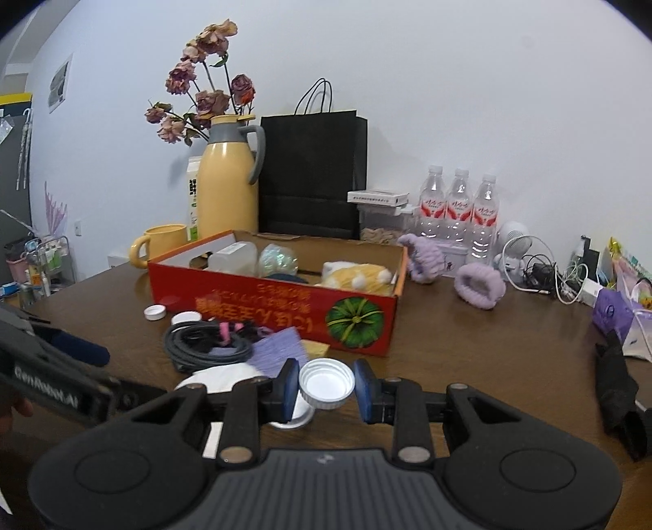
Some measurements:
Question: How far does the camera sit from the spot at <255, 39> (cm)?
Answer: about 63.9 centimetres

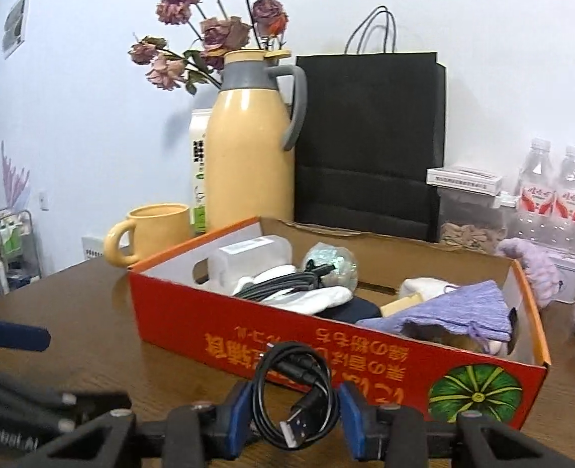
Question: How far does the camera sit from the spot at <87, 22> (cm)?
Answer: about 104.1 centimetres

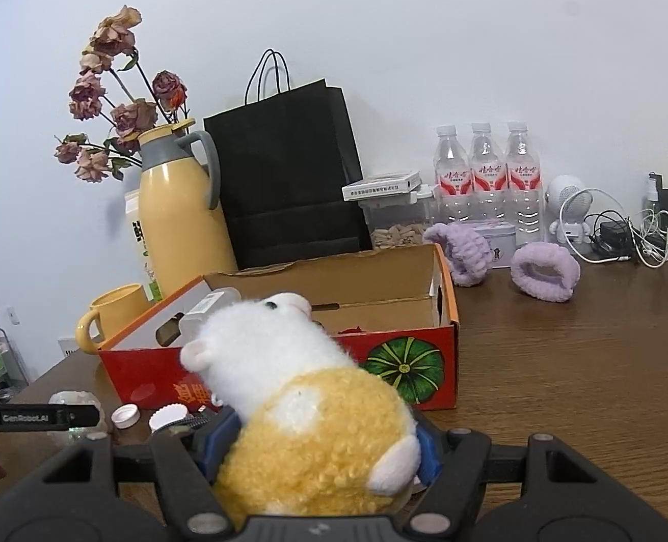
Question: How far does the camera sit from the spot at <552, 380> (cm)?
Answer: about 26.4 centimetres

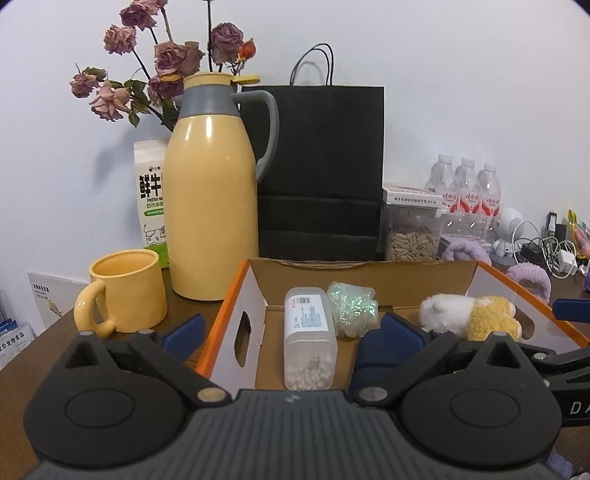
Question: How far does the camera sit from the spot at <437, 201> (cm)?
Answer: about 40.0 centimetres

